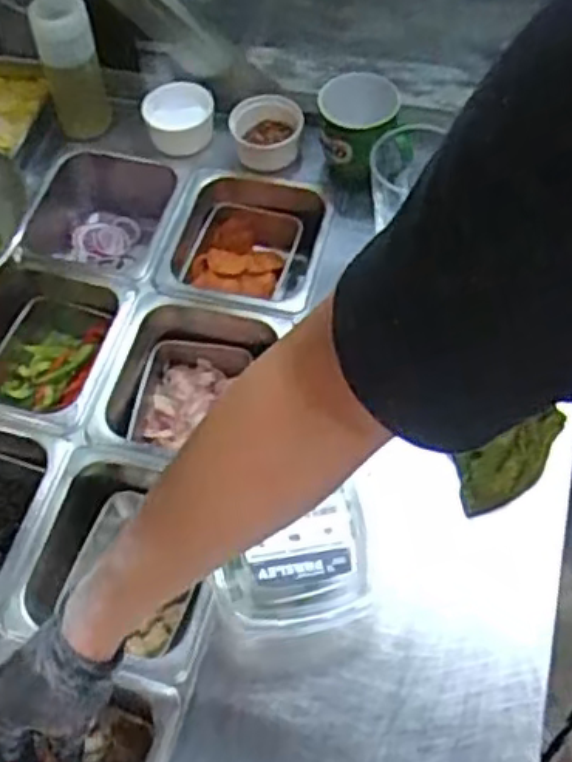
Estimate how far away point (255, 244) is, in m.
0.895
